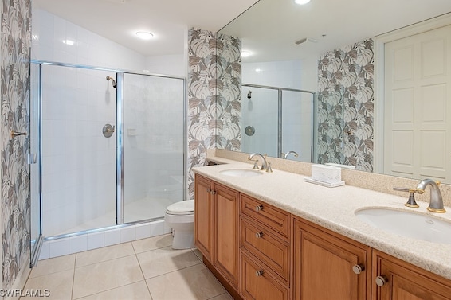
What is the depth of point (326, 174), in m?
1.61
